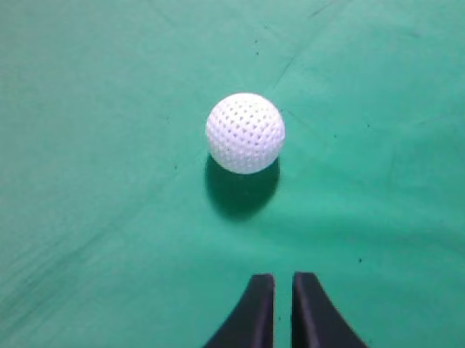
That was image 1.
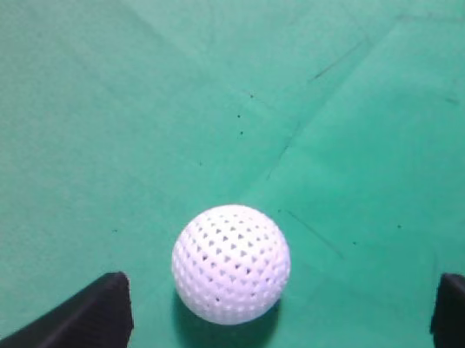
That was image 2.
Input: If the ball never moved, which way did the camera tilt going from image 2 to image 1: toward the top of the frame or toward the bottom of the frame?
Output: toward the bottom of the frame
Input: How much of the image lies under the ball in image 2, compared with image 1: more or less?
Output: less
